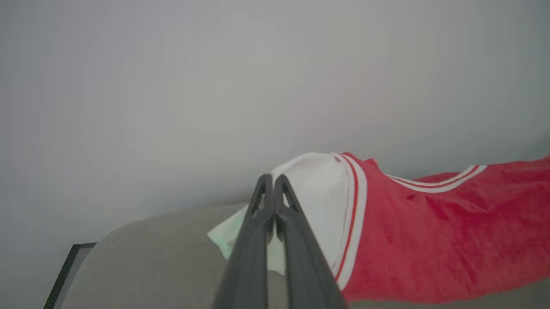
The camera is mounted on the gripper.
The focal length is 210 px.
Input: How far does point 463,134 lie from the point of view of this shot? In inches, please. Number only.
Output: 16.1
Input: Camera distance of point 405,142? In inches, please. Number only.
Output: 16.3
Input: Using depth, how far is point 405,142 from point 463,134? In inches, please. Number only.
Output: 4.9
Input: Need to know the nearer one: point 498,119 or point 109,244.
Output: point 109,244
